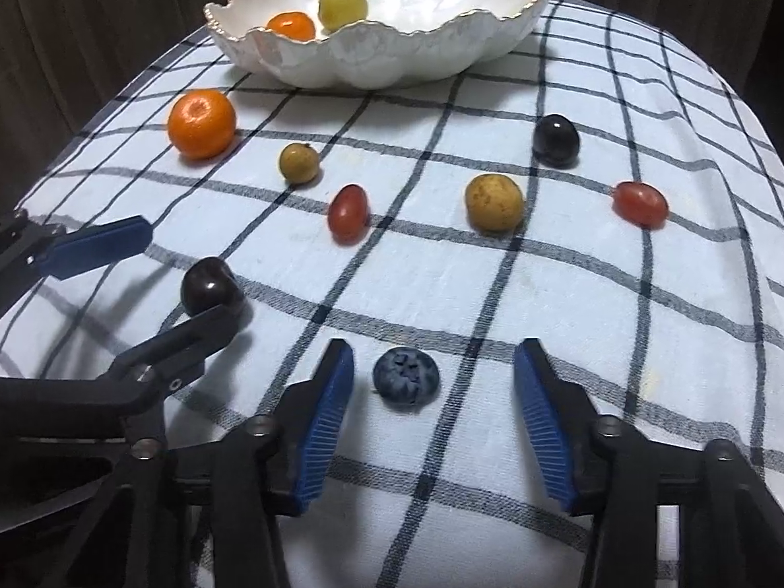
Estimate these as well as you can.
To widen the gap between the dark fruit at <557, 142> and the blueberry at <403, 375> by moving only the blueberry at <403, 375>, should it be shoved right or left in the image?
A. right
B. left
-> B.
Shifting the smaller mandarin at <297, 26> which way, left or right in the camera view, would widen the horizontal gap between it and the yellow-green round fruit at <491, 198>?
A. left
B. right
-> A.
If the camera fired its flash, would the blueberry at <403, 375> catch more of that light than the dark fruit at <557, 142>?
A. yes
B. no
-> A.
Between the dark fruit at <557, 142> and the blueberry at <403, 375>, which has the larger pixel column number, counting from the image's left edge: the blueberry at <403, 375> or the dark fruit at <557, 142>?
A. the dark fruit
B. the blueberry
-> A.
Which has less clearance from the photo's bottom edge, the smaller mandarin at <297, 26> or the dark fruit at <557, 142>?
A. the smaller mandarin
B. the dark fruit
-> B.
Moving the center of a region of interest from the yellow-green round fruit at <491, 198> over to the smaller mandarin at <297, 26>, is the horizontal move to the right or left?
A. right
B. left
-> B.
